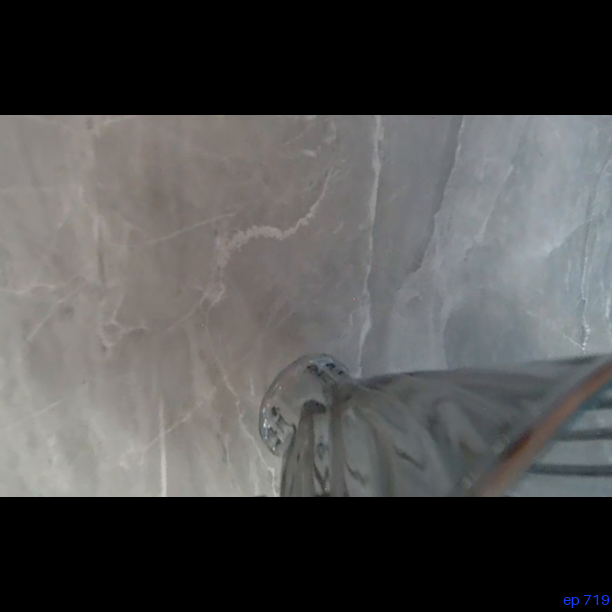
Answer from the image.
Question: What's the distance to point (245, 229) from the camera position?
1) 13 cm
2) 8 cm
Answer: 1

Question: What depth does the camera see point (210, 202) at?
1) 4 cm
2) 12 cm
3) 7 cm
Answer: 2

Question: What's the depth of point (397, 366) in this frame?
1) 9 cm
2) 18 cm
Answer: 2

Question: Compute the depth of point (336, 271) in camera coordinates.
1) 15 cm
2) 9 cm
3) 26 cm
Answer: 1

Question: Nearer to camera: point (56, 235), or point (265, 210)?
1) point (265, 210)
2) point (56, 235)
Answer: 2

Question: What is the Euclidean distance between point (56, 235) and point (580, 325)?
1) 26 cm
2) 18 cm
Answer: 1

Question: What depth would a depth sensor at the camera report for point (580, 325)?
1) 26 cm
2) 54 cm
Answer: 1

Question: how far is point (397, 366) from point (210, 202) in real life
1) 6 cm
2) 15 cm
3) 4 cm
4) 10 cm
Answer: 4

